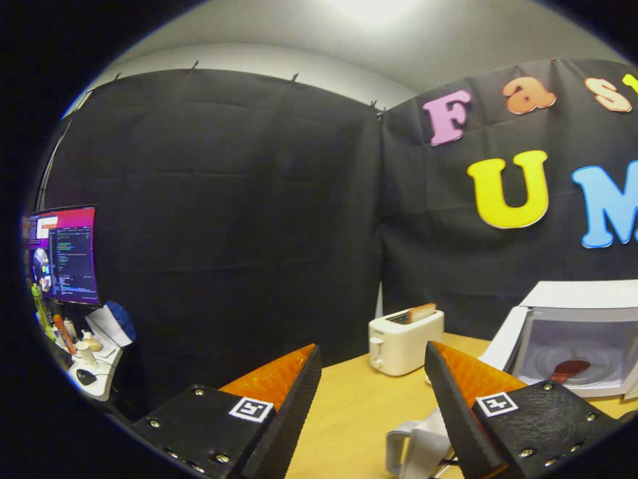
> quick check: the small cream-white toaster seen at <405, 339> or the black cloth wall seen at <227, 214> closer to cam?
The small cream-white toaster
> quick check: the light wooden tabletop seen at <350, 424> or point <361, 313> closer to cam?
The light wooden tabletop seen at <350, 424>
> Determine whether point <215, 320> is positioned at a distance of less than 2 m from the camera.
Yes
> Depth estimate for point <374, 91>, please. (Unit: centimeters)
171.3 cm
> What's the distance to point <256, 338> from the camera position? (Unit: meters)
0.730 m
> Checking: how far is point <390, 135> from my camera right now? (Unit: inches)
39.6 in
